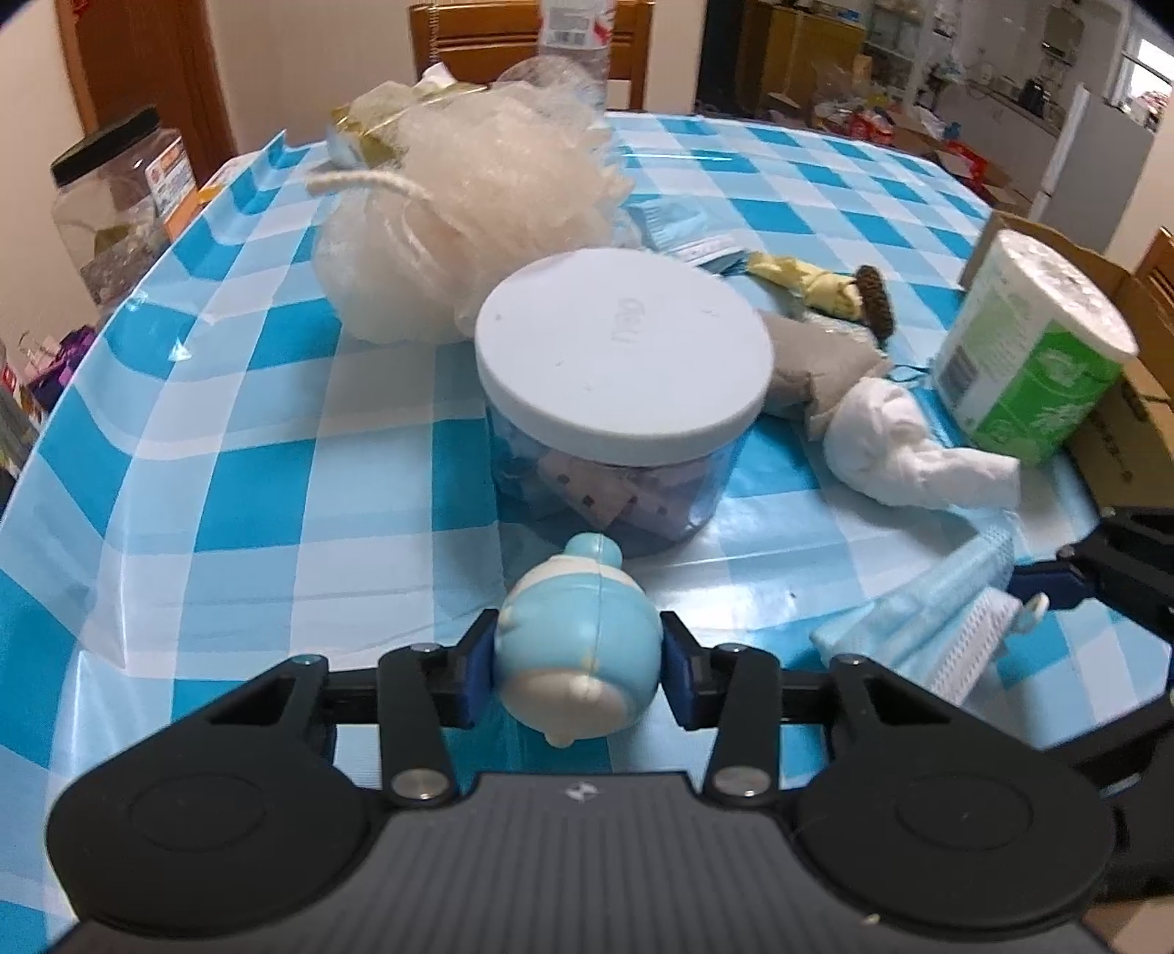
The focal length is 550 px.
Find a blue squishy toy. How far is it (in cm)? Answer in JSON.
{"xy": [577, 660], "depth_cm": 11.6}
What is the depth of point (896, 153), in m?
0.566
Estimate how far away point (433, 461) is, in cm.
22.6
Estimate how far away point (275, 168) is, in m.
0.433
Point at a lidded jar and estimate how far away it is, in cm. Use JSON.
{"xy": [624, 382], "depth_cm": 15.6}
